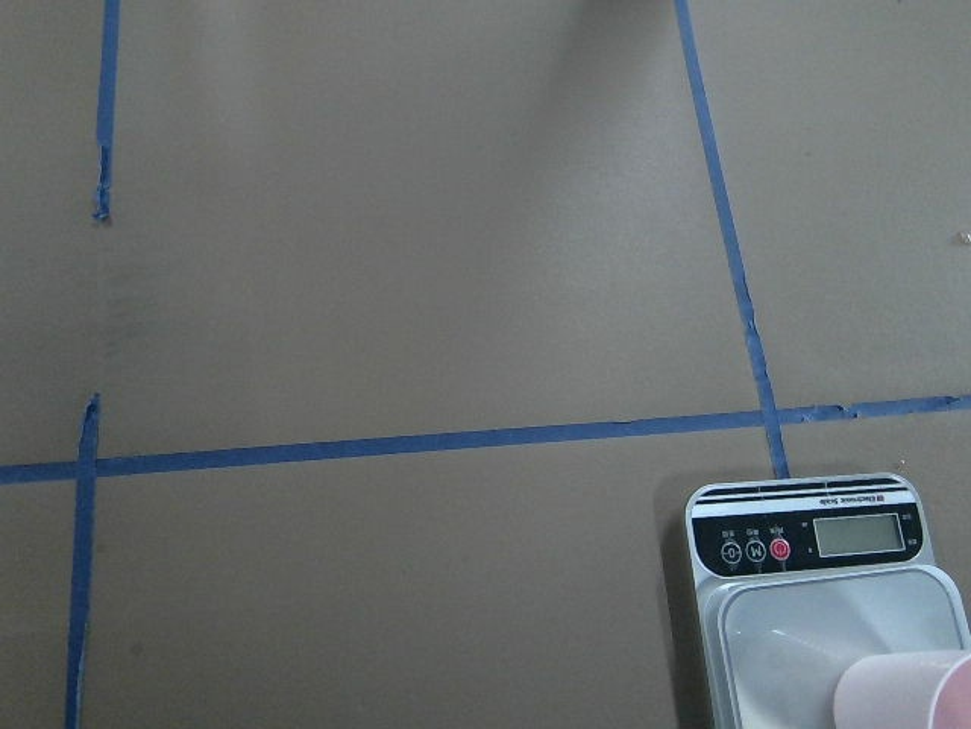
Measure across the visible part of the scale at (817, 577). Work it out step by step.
True span ≈ 14.8 cm
Edges: (698, 616), (952, 582)
Apparent span = √((952 − 698)² + (616 − 582)²) = 256 px
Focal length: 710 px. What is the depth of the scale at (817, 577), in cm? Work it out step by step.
Distance = focal length × true span ÷ apparent span = 710 × 14.8 ÷ 256 = 41.0 cm
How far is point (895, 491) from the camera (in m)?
0.419
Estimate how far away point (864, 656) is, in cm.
37.8
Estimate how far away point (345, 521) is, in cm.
39.4
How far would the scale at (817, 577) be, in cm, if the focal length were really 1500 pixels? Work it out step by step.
Distance = focal length × true span ÷ apparent span = 1500 × 14.8 ÷ 256 = 86.7 cm
